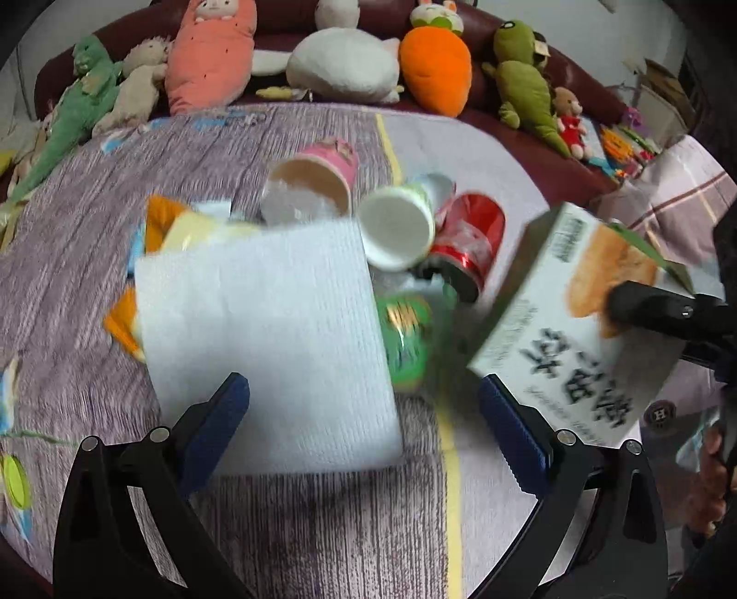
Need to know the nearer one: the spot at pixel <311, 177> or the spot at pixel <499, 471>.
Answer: The spot at pixel <499, 471>, it seems.
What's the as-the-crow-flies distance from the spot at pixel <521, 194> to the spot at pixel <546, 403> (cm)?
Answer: Looks like 33.7 cm.
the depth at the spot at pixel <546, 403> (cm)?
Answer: 10.9 cm from the camera.
